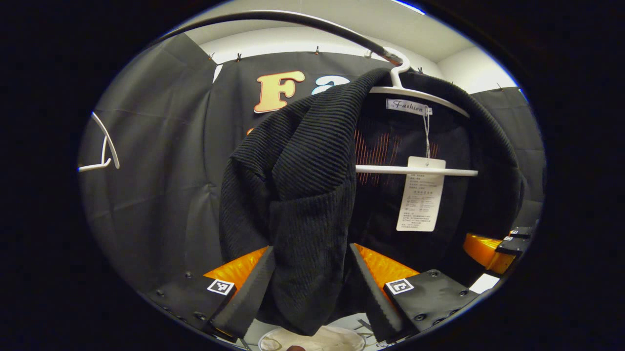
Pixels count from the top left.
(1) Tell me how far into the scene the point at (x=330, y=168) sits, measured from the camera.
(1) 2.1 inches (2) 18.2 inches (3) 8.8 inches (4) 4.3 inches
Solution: (4)
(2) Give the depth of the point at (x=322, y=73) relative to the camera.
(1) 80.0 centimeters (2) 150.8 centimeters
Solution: (1)
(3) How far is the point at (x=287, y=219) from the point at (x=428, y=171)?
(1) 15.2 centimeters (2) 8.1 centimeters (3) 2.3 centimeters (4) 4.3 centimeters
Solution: (1)
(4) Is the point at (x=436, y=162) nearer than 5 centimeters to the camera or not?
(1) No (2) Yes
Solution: (1)
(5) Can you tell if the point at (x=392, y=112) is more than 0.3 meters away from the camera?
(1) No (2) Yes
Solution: (1)
